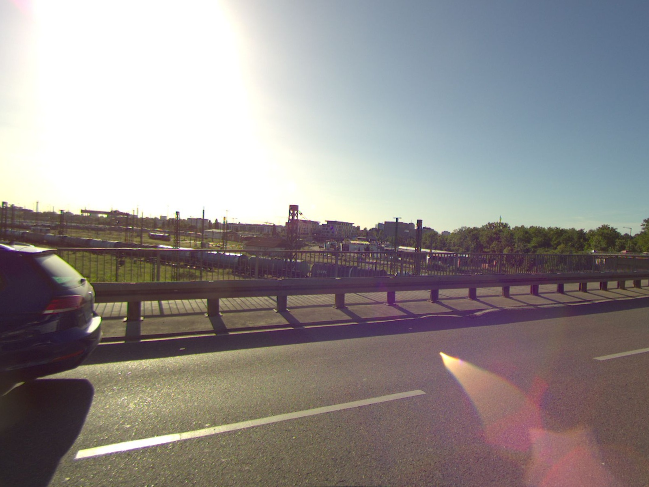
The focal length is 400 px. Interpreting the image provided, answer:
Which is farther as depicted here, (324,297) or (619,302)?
(619,302)

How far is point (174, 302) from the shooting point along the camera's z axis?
4329 mm

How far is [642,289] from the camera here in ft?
43.7

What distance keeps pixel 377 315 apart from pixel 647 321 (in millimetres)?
5535

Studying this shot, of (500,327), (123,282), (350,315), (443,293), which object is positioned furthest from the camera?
(443,293)

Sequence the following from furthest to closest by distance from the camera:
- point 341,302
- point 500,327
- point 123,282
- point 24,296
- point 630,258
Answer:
point 630,258 → point 341,302 → point 500,327 → point 123,282 → point 24,296

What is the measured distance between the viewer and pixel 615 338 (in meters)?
6.14

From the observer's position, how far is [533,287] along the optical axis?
11.6 metres

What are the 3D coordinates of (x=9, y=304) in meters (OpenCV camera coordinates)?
(-2.67, 0.50, 3.59)

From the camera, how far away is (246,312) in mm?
7679

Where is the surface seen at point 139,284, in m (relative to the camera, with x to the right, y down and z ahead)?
(-1.81, 0.39, 4.07)

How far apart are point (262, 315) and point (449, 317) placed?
381cm

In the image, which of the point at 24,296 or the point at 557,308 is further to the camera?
the point at 557,308

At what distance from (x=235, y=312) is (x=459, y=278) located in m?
5.56

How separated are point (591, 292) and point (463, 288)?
4329mm

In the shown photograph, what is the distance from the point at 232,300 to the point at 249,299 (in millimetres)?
382

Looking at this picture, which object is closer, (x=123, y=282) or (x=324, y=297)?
(x=123, y=282)

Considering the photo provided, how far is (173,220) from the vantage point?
6460 cm

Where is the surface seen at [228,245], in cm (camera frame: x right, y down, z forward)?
(-243, 4, 1045)

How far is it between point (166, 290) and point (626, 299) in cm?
1235

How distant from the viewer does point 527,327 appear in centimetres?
703

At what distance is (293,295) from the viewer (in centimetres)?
932

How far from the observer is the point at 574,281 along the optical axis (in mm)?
13780
